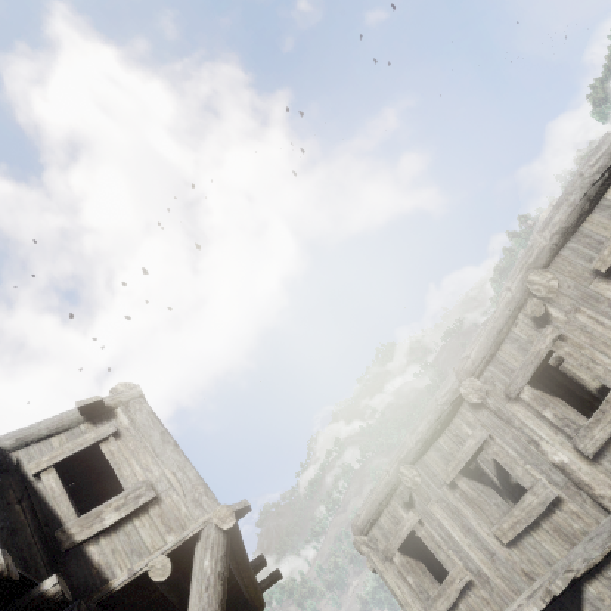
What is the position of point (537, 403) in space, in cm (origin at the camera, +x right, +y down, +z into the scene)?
(357, 152, 780)

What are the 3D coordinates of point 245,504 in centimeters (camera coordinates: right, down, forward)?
(-89, 284, 680)

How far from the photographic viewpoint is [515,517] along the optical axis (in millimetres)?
8101

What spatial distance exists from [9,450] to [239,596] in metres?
5.41

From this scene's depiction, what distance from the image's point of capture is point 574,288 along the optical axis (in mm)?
7361

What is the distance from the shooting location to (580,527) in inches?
297

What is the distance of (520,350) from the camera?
7.99 m

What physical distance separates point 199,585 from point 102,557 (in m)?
1.40

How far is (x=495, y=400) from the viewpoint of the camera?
8321mm

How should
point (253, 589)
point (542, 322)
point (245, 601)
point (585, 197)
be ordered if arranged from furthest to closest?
point (245, 601) → point (253, 589) → point (542, 322) → point (585, 197)

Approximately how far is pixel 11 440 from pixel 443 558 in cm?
782

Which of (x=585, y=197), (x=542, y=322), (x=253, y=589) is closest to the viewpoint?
(x=585, y=197)

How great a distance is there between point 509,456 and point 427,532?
94.0 inches

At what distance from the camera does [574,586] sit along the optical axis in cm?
764

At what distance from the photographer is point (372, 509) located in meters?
10.1

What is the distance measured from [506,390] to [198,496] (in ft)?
16.9

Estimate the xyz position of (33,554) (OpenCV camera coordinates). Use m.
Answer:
(-3.57, 3.24, 5.94)

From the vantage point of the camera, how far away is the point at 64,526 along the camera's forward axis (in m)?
6.31

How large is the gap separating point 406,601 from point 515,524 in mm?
3094

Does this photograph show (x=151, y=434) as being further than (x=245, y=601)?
No

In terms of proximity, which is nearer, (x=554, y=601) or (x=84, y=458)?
(x=84, y=458)

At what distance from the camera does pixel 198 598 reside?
582 centimetres

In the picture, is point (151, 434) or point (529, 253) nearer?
point (151, 434)
